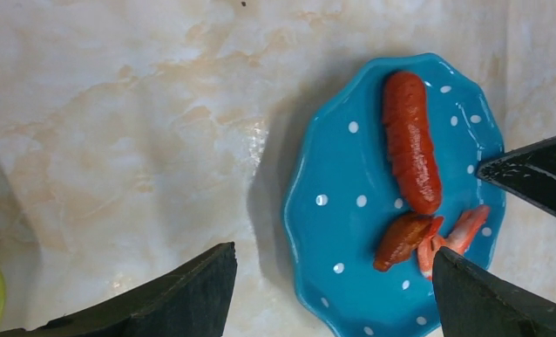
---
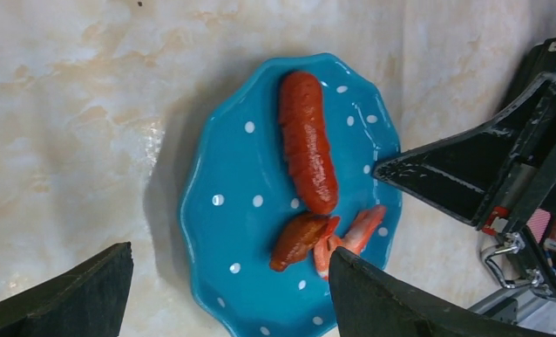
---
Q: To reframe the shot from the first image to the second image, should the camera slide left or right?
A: right
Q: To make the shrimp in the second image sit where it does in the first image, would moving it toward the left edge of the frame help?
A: no
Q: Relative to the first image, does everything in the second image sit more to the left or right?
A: left
